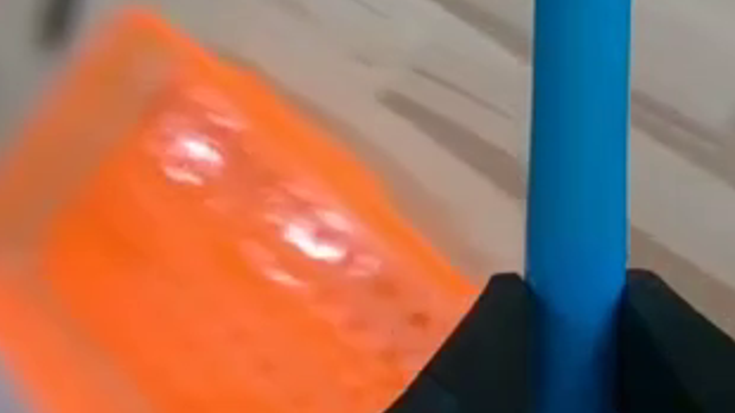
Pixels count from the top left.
The z-distance from the camera to the point at (x=397, y=13) is 30 centimetres.
The distance from the camera to the point at (x=283, y=91) is 32 centimetres.
From the lens, the point at (x=197, y=179) is about 33 centimetres away.
From the point at (x=283, y=91) to the point at (x=648, y=333) it is 26 centimetres.
The distance from the camera to the point at (x=264, y=302) is 30 centimetres.
